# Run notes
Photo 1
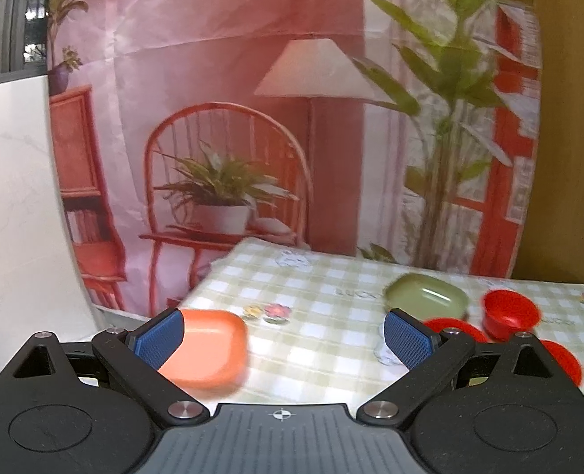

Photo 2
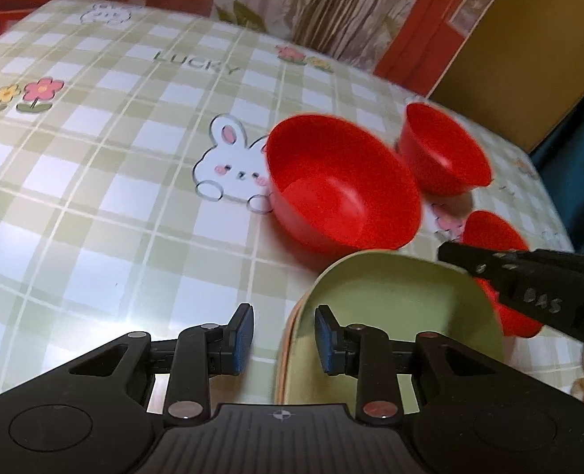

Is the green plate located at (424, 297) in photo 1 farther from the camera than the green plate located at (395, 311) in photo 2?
yes

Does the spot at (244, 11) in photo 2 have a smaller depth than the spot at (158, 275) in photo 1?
yes

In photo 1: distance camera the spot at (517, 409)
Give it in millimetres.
about 48 mm

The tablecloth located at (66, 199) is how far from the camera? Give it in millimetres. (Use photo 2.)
about 164 mm

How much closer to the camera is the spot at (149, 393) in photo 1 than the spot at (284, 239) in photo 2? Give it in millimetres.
149 mm

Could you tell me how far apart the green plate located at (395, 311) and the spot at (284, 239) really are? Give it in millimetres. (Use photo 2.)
about 83 mm

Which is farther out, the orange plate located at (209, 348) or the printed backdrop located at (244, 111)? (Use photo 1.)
the printed backdrop

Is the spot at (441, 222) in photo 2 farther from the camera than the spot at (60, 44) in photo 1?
no

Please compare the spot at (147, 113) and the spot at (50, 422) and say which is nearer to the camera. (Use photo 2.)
the spot at (50, 422)

